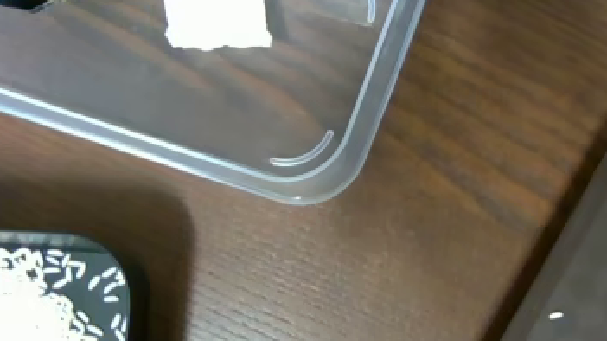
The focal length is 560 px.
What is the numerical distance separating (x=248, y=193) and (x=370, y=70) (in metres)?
0.079

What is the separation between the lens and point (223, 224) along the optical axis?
0.854 ft

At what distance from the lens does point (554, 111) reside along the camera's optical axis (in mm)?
253

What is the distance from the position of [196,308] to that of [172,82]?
4.01 inches

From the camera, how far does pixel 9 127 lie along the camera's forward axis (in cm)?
27.2

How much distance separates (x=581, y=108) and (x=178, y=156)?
189 millimetres

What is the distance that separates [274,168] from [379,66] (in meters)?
0.068

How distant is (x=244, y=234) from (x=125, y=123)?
73 mm

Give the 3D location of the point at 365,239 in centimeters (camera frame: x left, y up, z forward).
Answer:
(-2.9, -3.1, 25.4)

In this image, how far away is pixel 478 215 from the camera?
9.88 inches

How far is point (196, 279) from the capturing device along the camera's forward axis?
25.9 centimetres

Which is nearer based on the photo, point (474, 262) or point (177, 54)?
point (474, 262)

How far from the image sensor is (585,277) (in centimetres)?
24.1

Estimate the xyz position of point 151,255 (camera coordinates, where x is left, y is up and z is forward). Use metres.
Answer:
(0.065, -0.037, 0.262)

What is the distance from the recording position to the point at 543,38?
0.257 m

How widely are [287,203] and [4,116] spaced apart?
0.130 metres

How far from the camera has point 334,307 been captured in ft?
0.828

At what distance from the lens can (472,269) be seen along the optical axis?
249mm

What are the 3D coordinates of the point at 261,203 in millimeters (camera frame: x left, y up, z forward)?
(18, -15, 260)
